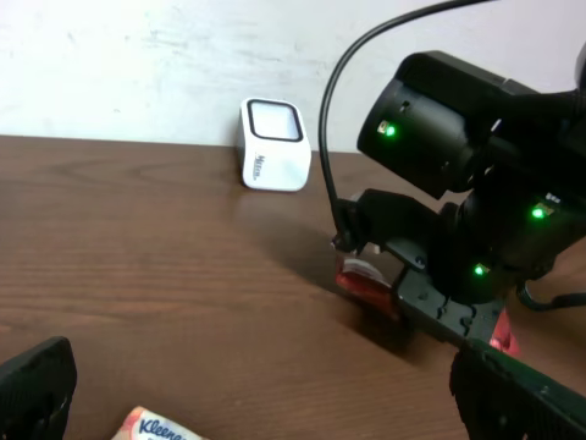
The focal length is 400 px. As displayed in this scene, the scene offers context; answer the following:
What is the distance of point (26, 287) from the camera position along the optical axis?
11.75 inches

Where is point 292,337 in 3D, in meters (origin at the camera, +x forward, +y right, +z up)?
(0.325, -0.001, -0.096)

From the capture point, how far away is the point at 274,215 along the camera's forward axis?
478 millimetres

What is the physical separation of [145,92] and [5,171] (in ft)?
0.67

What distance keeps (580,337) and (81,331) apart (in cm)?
46.5

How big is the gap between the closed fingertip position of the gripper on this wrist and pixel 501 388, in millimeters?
51

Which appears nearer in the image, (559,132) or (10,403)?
(10,403)

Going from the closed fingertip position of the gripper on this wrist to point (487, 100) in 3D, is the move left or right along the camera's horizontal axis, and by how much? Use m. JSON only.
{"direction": "right", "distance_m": 0.108}

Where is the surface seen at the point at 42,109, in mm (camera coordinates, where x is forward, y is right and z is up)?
(497, -333, 147)

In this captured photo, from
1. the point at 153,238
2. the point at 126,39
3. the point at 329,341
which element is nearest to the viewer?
the point at 329,341

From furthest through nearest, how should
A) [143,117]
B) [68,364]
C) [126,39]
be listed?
[143,117] > [126,39] > [68,364]

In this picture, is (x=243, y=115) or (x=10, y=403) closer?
(x=10, y=403)

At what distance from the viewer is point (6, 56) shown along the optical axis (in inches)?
17.86

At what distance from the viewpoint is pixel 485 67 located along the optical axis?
71.0cm

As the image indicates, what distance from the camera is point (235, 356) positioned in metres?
0.30

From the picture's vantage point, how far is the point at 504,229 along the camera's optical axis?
0.23 m

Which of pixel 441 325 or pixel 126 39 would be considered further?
pixel 126 39

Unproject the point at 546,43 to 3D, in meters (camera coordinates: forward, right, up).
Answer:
(0.724, 0.440, 0.308)

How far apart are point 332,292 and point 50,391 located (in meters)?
0.32

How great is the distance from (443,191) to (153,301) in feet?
0.77

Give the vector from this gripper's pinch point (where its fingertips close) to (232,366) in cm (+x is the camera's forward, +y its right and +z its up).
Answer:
(19.3, -3.6, -7.3)

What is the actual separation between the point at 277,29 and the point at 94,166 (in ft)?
1.02

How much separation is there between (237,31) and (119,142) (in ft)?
0.74

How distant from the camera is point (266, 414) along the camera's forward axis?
26.3cm

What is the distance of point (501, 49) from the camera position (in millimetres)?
698

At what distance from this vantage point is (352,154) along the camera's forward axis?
704 mm

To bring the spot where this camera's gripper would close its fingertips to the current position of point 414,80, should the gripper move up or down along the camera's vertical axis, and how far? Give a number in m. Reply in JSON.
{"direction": "up", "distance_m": 0.111}
